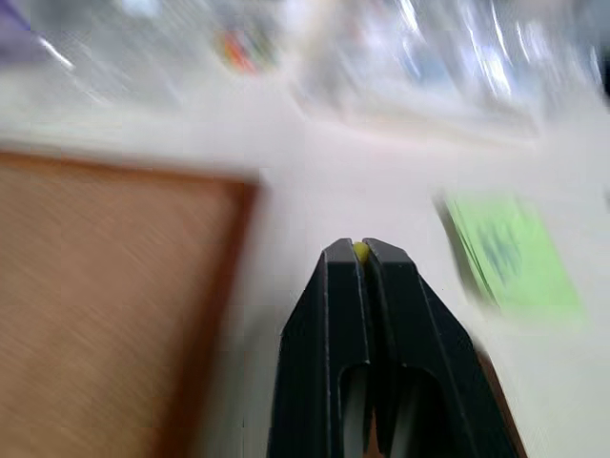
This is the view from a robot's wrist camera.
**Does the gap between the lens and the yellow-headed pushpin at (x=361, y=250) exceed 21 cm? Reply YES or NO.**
NO

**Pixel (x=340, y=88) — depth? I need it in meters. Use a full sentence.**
The estimated depth of pixel (x=340, y=88) from the camera is 0.338 m.

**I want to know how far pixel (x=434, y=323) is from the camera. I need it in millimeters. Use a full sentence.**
Pixel (x=434, y=323) is at a depth of 65 mm.

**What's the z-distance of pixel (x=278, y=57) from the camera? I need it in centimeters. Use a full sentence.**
Pixel (x=278, y=57) appears at a camera distance of 42.5 cm.

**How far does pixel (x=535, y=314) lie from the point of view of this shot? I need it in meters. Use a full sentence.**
Pixel (x=535, y=314) lies at roughly 0.217 m from the camera.

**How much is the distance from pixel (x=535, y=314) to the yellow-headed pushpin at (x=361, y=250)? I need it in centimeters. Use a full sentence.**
The estimated distance from the yellow-headed pushpin at (x=361, y=250) to pixel (x=535, y=314) is 18.6 cm.

